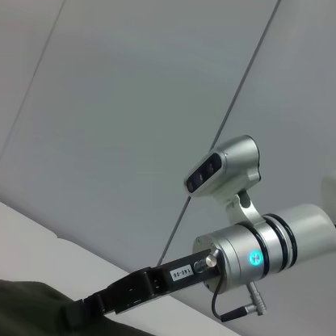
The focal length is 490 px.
Input: Report the depth value at the spot at pixel 181,40. In centimetres, please. Leave out the unit.
Output: 88.4
Input: Report the depth value at the spot at pixel 135,23. In centimetres, please. Leave out the unit.
Output: 90.7
Input: Report the depth value at the spot at pixel 114,241. In centimetres, please. Leave out the unit.
Output: 88.6
Input: Report the depth value at the spot at pixel 238,158. In centimetres, please. Leave out the unit.
Output: 48.3
